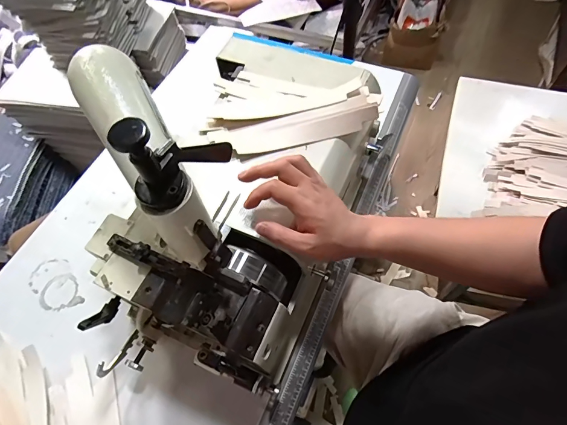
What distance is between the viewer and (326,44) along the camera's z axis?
164.1 cm

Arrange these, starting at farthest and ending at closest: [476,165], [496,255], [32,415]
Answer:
[476,165] > [32,415] > [496,255]

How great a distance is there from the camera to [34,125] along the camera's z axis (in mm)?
1268

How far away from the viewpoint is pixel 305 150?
1.629 feet

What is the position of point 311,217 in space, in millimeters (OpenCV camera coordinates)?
(32, 5, 396)

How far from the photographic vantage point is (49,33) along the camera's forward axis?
104.9 cm

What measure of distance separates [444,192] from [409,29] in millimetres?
1041

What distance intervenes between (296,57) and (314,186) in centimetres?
27.1

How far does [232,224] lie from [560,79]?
5.298 feet

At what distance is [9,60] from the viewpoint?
161.6cm

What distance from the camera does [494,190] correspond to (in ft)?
2.710

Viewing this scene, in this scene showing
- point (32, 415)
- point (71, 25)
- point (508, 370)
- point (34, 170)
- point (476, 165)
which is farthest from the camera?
point (34, 170)

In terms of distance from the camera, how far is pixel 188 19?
1798 millimetres

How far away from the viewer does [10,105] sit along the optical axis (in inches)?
46.50

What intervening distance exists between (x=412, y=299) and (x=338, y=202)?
0.277m

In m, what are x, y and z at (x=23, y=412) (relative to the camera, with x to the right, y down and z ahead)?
(-0.340, 0.261, 0.462)

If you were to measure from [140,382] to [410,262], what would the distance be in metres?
0.397

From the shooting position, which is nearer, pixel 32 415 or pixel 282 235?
pixel 282 235

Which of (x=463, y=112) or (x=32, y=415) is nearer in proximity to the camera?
(x=32, y=415)

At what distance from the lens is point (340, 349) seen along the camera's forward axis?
0.619 metres

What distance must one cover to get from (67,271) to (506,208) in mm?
880

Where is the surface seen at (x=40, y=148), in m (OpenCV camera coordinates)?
(-0.906, -0.240, 1.319)

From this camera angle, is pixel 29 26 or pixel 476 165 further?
pixel 29 26
